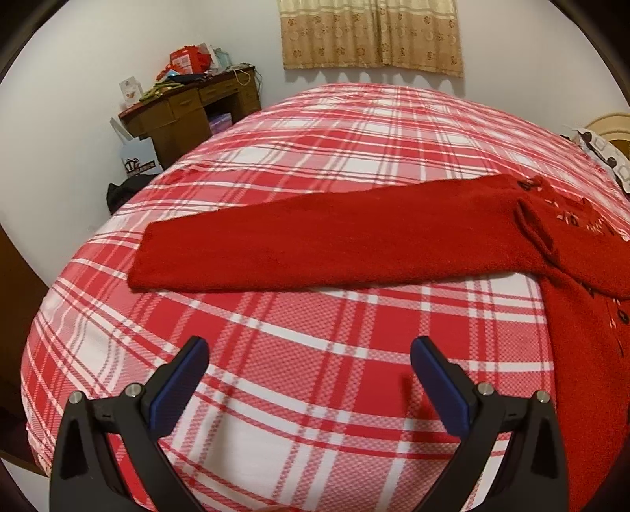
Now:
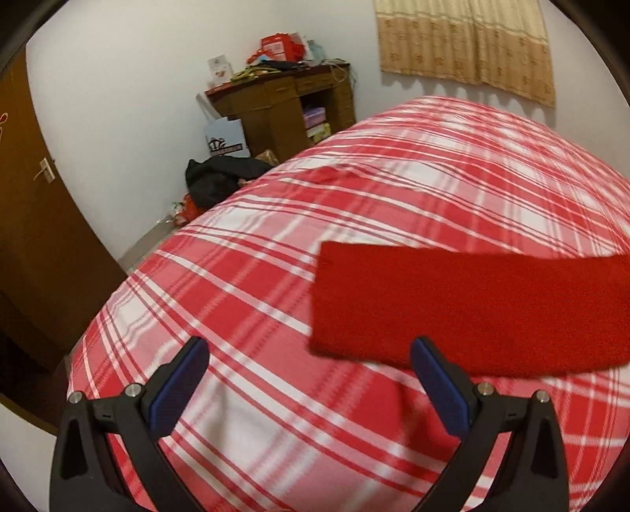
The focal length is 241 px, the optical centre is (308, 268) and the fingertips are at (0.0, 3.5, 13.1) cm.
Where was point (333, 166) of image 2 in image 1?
[182, 168]
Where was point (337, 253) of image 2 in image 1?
[156, 227]
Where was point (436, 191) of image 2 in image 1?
[257, 166]
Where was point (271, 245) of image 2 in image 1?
[128, 234]
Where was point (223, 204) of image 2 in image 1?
[112, 215]
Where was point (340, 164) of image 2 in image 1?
[187, 164]
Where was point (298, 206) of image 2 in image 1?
[151, 204]
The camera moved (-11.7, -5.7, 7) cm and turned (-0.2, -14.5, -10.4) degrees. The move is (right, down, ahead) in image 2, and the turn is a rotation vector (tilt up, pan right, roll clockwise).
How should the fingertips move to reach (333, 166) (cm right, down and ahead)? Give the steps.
Match in image 1: (182, 168)
Lens distortion: too large to triangulate
Depth ≈ 29.9 cm
Right of the camera ≈ 3.4 cm
Down from the camera ≈ -13.5 cm
Offset = (right, down, depth) - fingertips = (3.4, -13.5, 29.9) - (0.0, 3.5, 13.1) = (3.4, -17.0, 16.8) cm
Is that point where the fingertips would close? no
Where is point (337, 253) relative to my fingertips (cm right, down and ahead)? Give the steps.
Match in image 1: (156, 227)
Lens distortion: too large to triangulate
Depth ≈ 19.0 cm
Right of the camera = (x - centre x) · depth / focal length = (337 - 308) · 19.0 / 241 = 2.3 cm
Down from the camera = (y - centre y) · depth / focal length = (253 - 268) · 19.0 / 241 = -1.2 cm
Offset = (right, down, depth) - fingertips = (2.3, -1.2, 19.0) - (0.0, 3.5, 13.1) = (2.3, -4.7, 5.9) cm
Is that point where the fingertips would close? no
